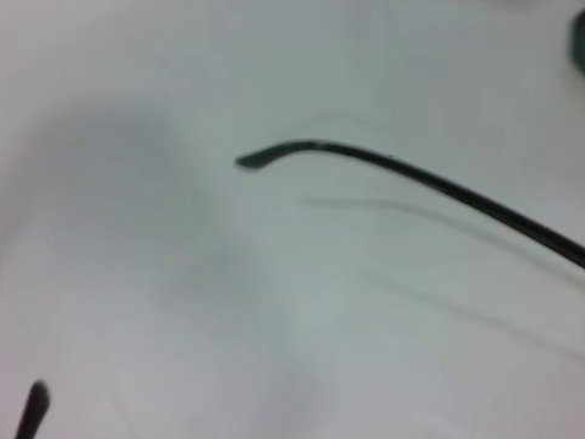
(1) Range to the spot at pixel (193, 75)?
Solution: around 28.0 cm
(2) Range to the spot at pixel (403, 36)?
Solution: around 26.5 cm
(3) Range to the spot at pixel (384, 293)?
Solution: around 22.5 cm
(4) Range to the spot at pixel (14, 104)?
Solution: around 29.6 cm
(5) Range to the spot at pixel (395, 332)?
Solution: around 21.9 cm
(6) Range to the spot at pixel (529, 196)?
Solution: around 22.9 cm
